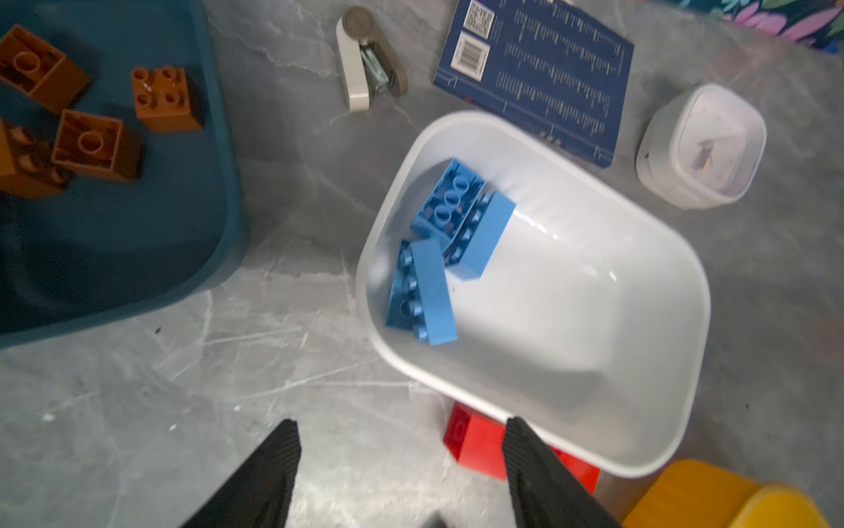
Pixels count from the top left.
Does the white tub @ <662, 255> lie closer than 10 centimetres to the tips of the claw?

no

